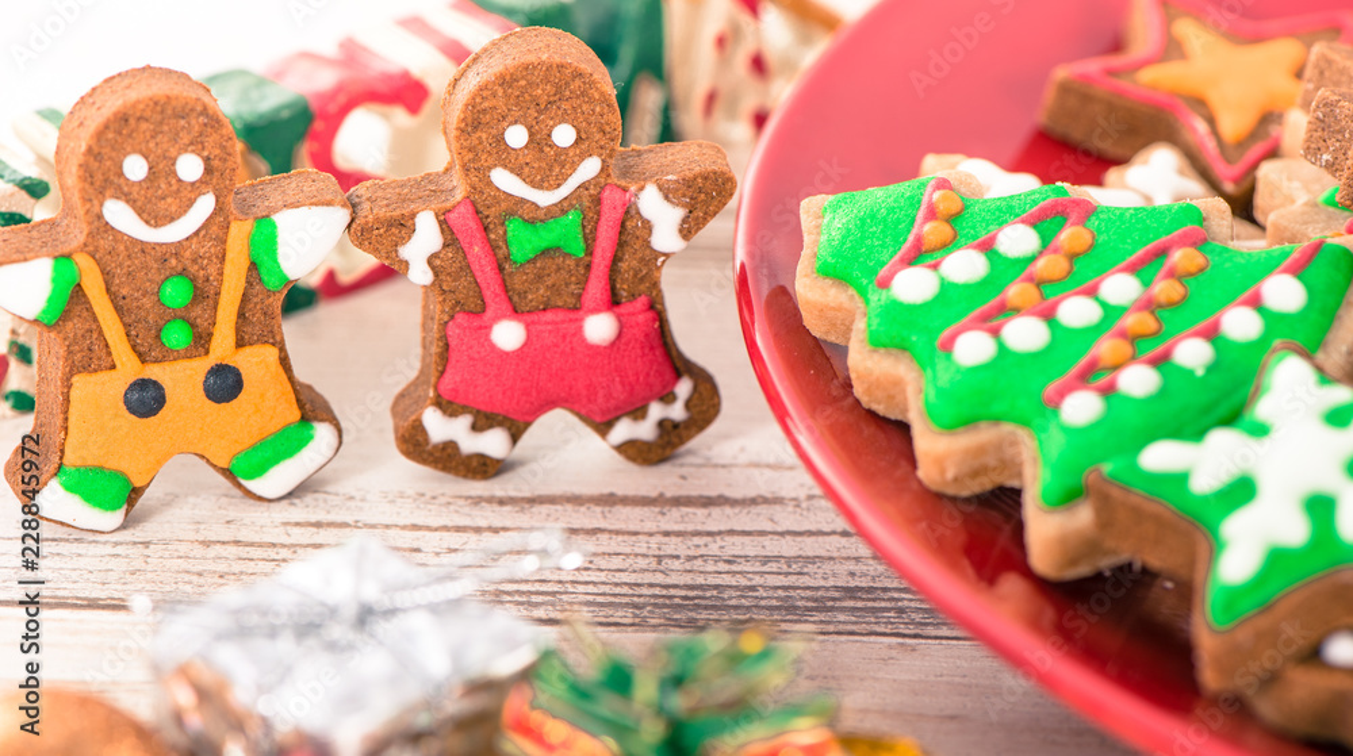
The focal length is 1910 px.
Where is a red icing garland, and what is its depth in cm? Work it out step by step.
Position in the image: (1165, 348)
Edge pixels: (1043, 396), (1322, 240)
Size in the image = sqrt((1322 - 1043)**2 + (396 - 240)**2) = 320 px
True size ~ 5.0 cm
Depth = focal length * true size / size in the image = 1910 * 5.0 / 320 = 29.8 cm
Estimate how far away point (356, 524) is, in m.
0.338
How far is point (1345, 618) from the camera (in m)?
0.265
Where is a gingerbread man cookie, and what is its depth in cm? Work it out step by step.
Position in the image: (544, 264)
Edge pixels: (503, 459), (540, 29)
Size in the image = sqrt((540 - 503)**2 + (459 - 29)**2) = 432 px
True size ~ 7.4 cm
Depth = focal length * true size / size in the image = 1910 * 7.4 / 432 = 32.7 cm
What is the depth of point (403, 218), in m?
0.317
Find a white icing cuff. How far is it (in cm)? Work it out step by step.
Position in the image: (296, 465)
Edge pixels: (256, 495), (337, 434)
Size in the image = sqrt((337 - 256)**2 + (495 - 434)**2) = 101 px
True size ~ 1.8 cm
Depth = focal length * true size / size in the image = 1910 * 1.8 / 101 = 34.0 cm
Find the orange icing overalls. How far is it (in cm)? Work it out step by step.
Position in the image: (176, 390)
Edge pixels: (65, 441), (273, 346)
Size in the image = sqrt((273 - 65)**2 + (441 - 346)**2) = 229 px
True size ~ 3.9 cm
Depth = focal length * true size / size in the image = 1910 * 3.9 / 229 = 32.5 cm
